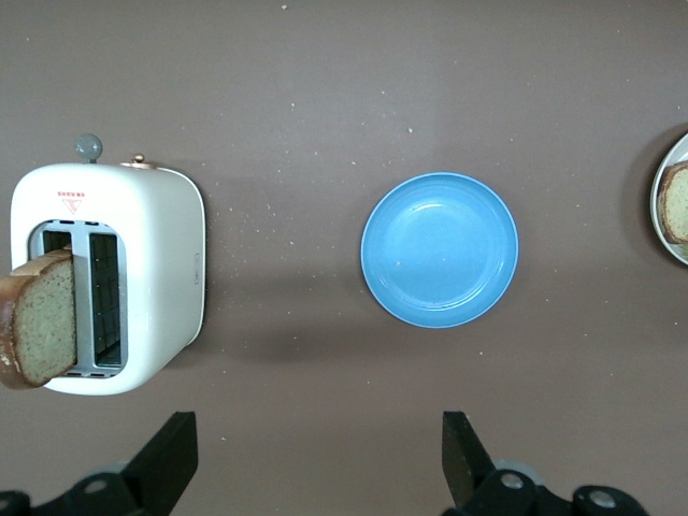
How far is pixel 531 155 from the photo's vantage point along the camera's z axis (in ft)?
1.735

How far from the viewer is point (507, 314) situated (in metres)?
0.564

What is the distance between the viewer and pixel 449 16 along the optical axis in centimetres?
49.9

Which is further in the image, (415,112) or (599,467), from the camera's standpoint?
(599,467)

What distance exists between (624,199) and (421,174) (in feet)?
0.883

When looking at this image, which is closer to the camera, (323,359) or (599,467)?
(323,359)

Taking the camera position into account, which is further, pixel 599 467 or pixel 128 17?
pixel 599 467

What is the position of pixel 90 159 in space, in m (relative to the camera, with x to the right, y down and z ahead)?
(-0.237, -0.095, 0.381)

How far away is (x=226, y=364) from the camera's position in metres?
0.568

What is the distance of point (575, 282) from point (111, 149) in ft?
2.056

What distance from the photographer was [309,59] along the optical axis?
0.504 meters

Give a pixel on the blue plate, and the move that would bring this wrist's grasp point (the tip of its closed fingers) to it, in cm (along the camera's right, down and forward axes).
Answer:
[441, 248], offset (13.1, -8.0, 37.5)

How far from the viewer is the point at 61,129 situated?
0.510 m

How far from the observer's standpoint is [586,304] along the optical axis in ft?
1.852

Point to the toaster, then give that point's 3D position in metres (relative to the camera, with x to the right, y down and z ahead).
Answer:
(151,280), at (-0.184, 0.016, 0.387)

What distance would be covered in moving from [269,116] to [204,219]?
15.3 centimetres

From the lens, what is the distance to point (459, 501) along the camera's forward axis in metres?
0.120

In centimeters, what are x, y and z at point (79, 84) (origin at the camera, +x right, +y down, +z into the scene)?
(-32.7, -21.7, 50.2)

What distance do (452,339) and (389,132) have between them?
0.937 feet
